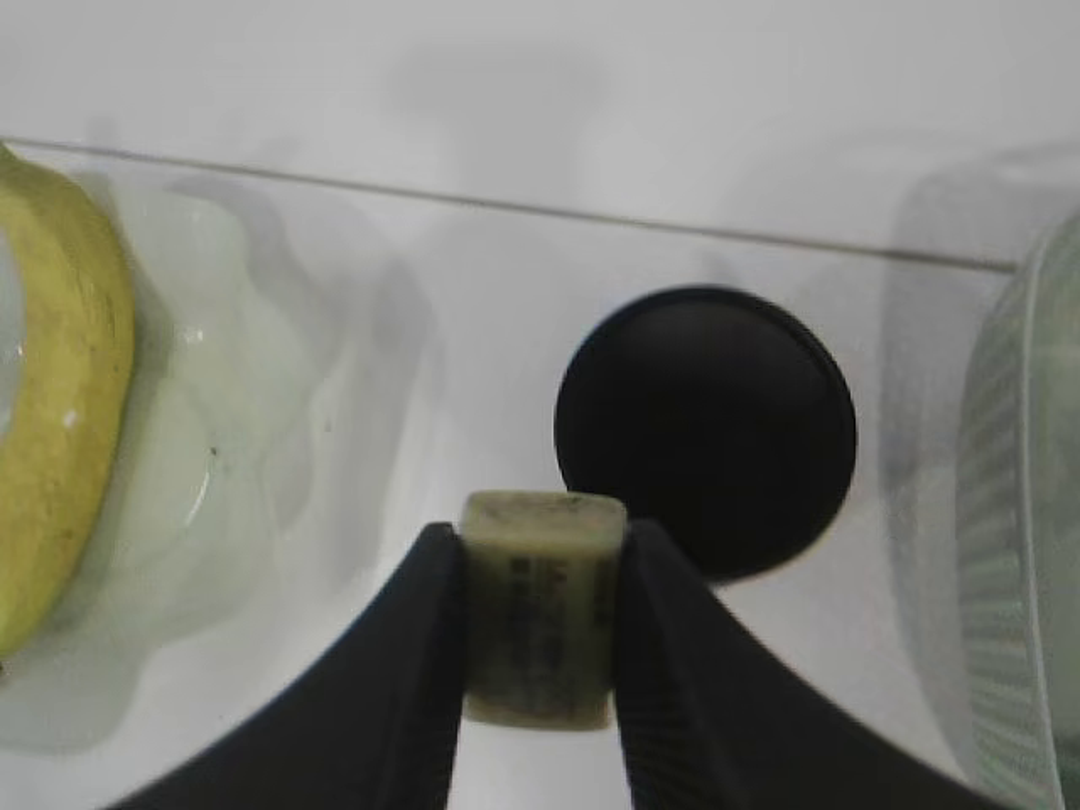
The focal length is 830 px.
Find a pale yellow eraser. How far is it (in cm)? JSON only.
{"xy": [542, 549], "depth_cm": 10.5}
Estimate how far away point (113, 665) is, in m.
0.339
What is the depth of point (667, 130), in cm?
36.8
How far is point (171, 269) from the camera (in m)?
0.352
